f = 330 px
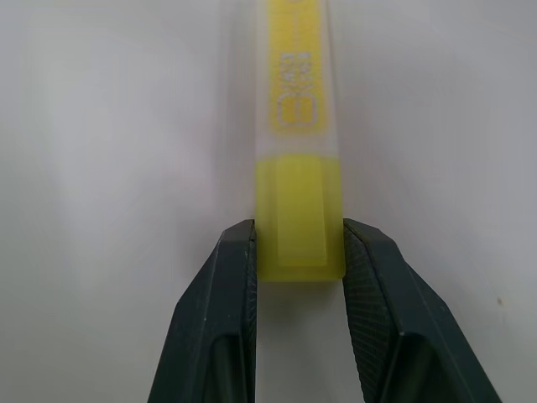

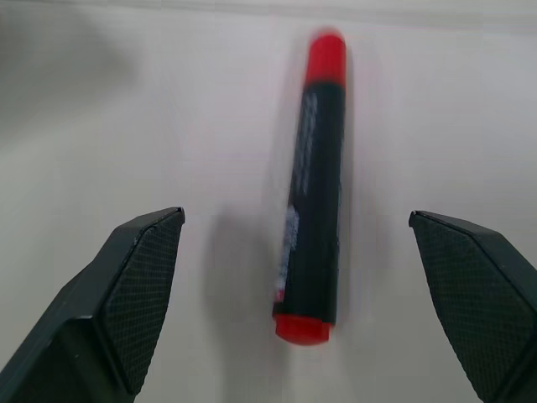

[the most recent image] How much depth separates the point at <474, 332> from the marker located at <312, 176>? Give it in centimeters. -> 3.6 centimetres, approximately.
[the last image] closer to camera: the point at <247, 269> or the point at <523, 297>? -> Going with the point at <523, 297>.
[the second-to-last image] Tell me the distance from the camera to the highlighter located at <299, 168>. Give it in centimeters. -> That's 8.8 centimetres.
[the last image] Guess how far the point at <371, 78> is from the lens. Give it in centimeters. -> The camera is 13.8 centimetres from the point at <371, 78>.
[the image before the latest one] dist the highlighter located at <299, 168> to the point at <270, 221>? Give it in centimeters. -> My estimate is 1.6 centimetres.
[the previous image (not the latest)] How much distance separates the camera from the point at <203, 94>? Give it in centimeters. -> Its depth is about 11.5 centimetres.
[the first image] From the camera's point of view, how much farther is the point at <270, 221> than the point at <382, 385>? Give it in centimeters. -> Around 2.3 centimetres, I think.
